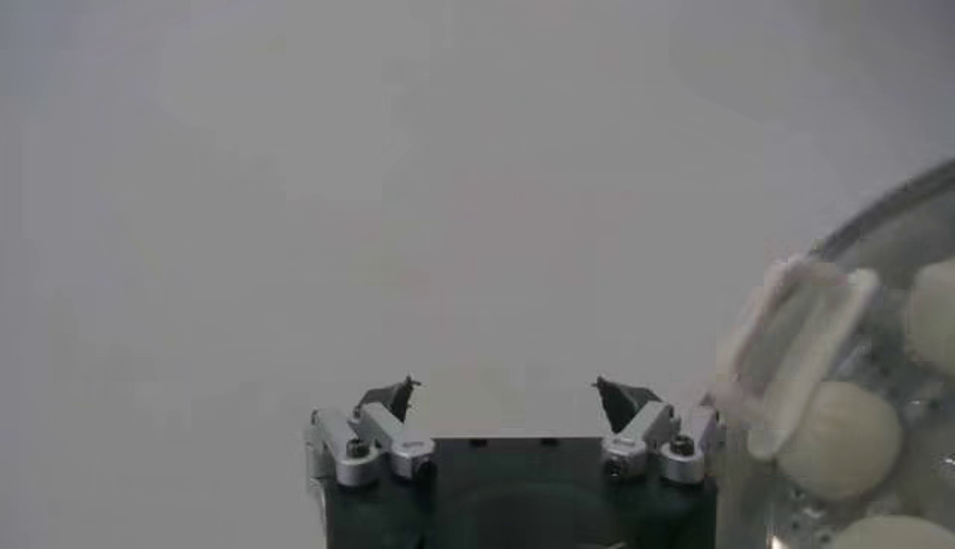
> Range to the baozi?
294 millimetres
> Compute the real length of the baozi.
75 millimetres
